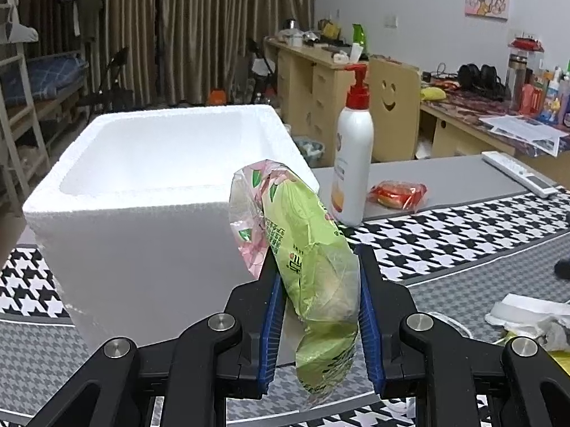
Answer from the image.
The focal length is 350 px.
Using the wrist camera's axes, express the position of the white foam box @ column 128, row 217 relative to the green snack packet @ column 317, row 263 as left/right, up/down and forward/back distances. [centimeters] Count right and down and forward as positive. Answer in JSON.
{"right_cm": -9.6, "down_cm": 0.0, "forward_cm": 6.5}
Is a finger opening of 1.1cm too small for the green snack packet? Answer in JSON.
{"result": true}
